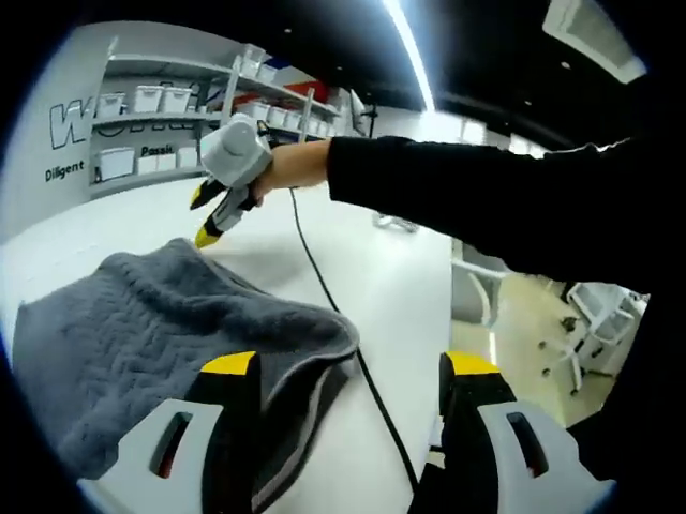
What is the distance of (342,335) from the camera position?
0.163 metres

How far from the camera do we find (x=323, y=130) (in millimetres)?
3682

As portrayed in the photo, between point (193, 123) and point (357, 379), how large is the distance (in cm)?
311.7

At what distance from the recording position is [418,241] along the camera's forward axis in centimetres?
53.6

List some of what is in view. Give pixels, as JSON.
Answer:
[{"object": "cable", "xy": [371, 382]}]

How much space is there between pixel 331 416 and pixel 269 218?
0.442 metres

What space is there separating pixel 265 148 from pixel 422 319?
0.270 m

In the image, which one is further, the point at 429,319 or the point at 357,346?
the point at 429,319

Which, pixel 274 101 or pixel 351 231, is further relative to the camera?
pixel 274 101

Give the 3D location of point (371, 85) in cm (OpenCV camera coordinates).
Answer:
(53.1, -366.8, 383.9)

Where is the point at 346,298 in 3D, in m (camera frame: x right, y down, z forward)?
(0.000, 0.051, 0.270)

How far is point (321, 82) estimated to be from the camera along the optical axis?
12.106 ft

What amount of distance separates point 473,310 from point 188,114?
2615mm

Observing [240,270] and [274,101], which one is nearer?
[240,270]

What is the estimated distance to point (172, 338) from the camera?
0.465ft

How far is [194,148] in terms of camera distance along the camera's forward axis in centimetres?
189.6

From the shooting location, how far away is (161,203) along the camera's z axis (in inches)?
19.03

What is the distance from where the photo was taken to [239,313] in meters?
0.173
